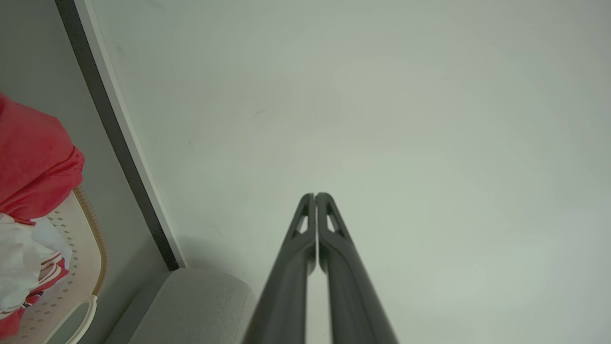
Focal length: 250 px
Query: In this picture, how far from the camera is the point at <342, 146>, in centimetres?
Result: 59
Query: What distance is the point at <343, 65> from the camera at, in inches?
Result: 20
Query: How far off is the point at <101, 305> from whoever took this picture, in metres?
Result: 0.57
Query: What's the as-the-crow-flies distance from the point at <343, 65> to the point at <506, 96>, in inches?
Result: 14
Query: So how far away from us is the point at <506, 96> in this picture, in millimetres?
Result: 504
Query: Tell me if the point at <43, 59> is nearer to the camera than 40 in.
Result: Yes
